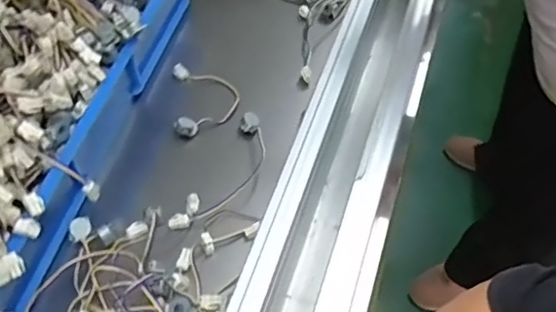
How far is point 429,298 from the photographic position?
4.433 ft

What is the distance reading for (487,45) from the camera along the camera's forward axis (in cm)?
203.2

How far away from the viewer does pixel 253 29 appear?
3.080 feet

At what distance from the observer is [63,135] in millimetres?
644

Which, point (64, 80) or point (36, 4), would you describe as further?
point (36, 4)

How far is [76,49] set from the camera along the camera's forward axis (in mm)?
671

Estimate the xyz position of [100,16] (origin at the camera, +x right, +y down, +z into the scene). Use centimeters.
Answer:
(-23.3, -18.3, 70.7)

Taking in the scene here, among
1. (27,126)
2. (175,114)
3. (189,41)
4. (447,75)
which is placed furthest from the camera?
(447,75)

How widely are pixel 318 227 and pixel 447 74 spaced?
53.58 inches

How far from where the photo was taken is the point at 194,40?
90.4 centimetres

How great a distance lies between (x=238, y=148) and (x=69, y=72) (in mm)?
236

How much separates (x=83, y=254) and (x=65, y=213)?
0.056 metres

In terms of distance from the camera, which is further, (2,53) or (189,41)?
(189,41)

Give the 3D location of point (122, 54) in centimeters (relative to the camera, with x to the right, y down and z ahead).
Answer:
(-20.7, -13.5, 71.5)

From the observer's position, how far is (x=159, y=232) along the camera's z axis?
64.7cm

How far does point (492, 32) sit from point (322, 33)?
4.708 feet

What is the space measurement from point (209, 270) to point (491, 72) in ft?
5.284

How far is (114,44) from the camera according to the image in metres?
0.705

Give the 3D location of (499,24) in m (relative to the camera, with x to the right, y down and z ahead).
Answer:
(0.839, -0.498, 2.041)

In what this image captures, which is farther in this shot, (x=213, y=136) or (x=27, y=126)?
(x=213, y=136)

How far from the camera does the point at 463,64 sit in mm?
1932

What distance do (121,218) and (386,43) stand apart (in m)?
0.465

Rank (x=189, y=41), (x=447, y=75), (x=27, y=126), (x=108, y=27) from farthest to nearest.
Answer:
(x=447, y=75), (x=189, y=41), (x=108, y=27), (x=27, y=126)
